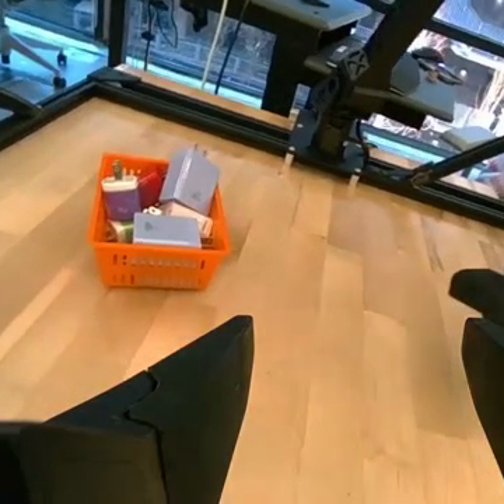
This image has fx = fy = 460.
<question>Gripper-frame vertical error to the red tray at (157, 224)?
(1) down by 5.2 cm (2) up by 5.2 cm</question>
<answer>(1)</answer>
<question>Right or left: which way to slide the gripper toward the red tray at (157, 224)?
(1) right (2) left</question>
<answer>(2)</answer>
